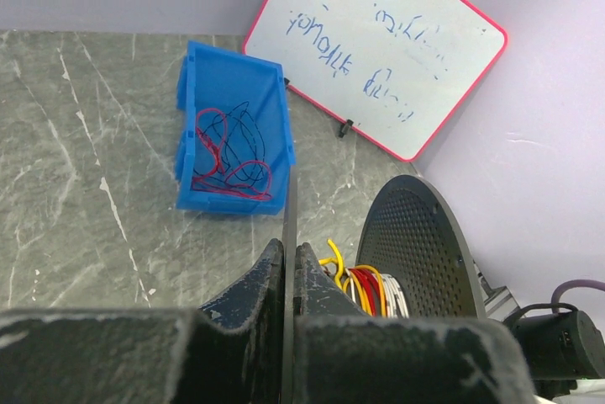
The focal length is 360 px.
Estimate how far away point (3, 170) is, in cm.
45.2
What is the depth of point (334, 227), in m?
0.646
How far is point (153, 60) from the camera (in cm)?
63.2
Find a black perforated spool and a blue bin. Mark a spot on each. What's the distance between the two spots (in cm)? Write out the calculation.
Black perforated spool: pixel (414, 247), depth: about 16.7 cm
Blue bin: pixel (231, 82), depth: about 60.5 cm
Difference across the image: about 28.6 cm
Depth difference = 60.5 - 16.7 = 43.8 cm
Total distance = sqrt(difference across the image^2 + depth difference^2) = sqrt(28.6^2 + 43.8^2) = 52.3 cm
